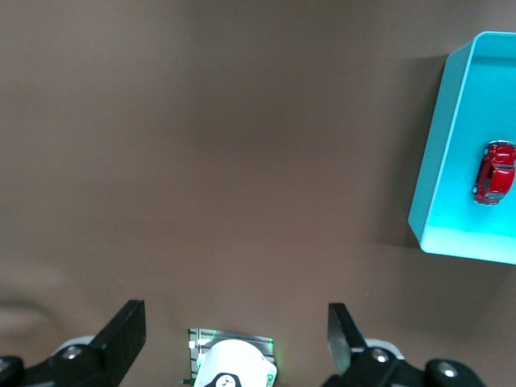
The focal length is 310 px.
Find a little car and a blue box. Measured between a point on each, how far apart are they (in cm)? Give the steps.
Little car: at (495, 177), depth ≈ 51.1 cm
Blue box: at (476, 106), depth ≈ 51.7 cm
Difference across the image ≈ 12.2 cm
Depth difference = 51.7 - 51.1 = 0.6 cm
Straight-line distance = sqrt(difference across the image^2 + depth difference^2) = sqrt(12.2^2 + 0.6^2) = 12.2 cm
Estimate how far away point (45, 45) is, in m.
0.58
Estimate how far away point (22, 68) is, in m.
0.59
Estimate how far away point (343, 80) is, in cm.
52.8
